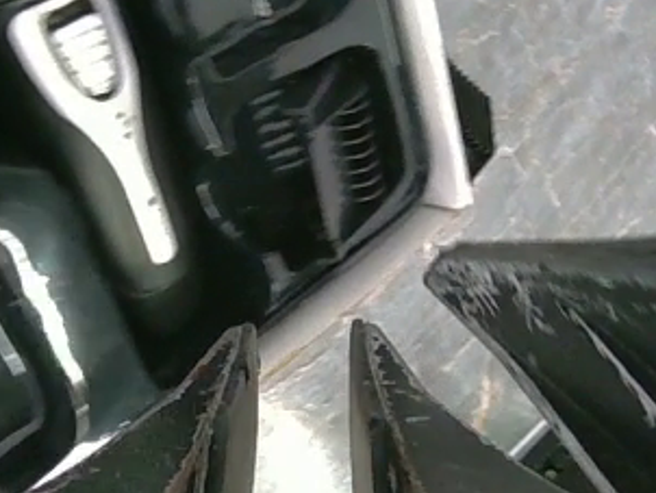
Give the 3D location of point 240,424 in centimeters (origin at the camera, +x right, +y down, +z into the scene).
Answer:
(-1.4, 2.7, 13.1)

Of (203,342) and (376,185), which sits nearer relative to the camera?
(203,342)

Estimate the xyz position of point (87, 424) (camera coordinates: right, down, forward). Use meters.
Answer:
(-0.060, 0.044, 0.210)

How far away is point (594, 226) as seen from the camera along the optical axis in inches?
18.56

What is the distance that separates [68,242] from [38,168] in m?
0.02

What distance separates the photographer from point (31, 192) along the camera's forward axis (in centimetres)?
18.7

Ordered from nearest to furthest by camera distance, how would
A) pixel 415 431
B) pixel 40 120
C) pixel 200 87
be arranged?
1. pixel 415 431
2. pixel 40 120
3. pixel 200 87

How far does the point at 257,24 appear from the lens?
22.1 cm

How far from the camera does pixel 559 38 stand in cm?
40.5

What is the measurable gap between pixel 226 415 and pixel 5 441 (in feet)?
0.36

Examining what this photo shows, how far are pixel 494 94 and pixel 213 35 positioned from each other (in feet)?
0.65

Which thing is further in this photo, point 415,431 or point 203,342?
point 203,342

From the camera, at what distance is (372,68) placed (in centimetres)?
24.9

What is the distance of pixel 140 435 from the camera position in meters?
0.10

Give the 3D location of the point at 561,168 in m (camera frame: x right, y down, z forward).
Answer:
(0.118, -0.040, 0.433)

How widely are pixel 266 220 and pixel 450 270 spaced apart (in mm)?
53

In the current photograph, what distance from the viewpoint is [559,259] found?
0.21m

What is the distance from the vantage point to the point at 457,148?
272 millimetres

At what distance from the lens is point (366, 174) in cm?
26.1

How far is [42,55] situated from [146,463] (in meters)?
0.12

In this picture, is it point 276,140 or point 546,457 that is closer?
point 276,140

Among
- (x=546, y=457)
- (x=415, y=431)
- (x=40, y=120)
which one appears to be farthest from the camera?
(x=546, y=457)
